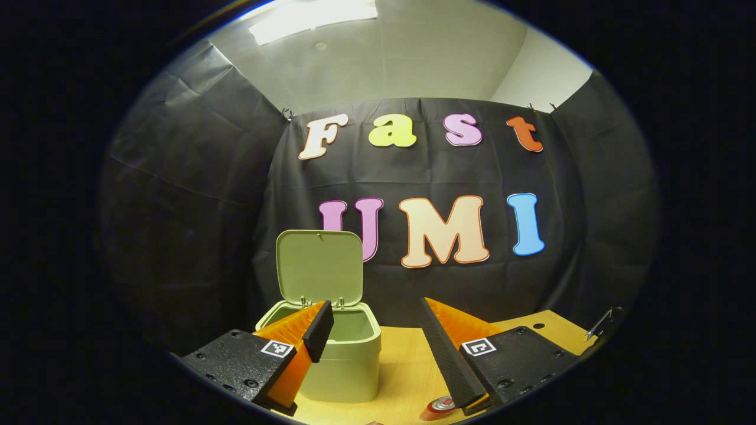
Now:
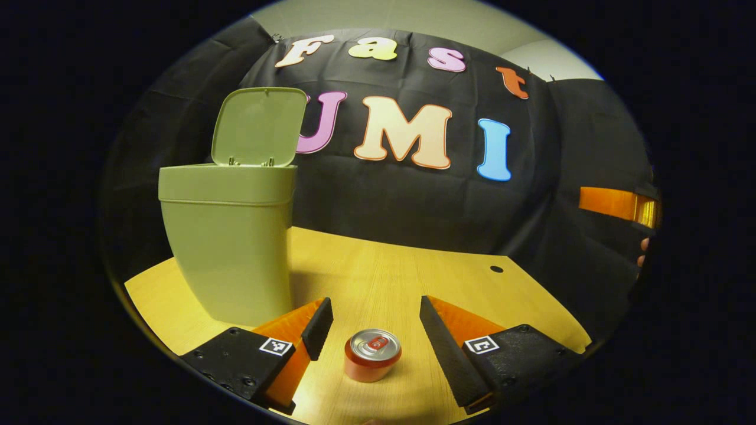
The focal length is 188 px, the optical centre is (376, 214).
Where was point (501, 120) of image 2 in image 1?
[527, 189]
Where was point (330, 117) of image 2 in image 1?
[372, 228]
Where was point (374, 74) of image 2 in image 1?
[401, 168]
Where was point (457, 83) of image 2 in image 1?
[479, 160]
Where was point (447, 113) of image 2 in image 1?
[479, 201]
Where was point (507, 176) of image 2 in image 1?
[540, 246]
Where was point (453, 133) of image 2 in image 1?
[487, 221]
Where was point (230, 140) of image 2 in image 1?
[296, 282]
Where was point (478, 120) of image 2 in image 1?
[507, 199]
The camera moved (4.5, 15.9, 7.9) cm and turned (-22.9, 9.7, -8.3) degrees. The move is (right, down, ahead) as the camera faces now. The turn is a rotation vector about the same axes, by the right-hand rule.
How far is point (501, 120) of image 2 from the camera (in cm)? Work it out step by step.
Same point in image 1: (527, 189)
Lens distortion: too large to triangulate
Estimated depth ~ 56.0 cm
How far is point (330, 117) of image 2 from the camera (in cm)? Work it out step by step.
Same point in image 1: (372, 228)
Lens distortion: too large to triangulate
Estimated depth ~ 61.3 cm
